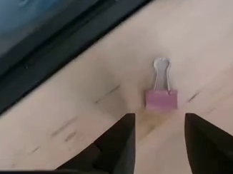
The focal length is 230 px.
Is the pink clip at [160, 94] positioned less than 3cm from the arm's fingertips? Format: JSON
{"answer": true}
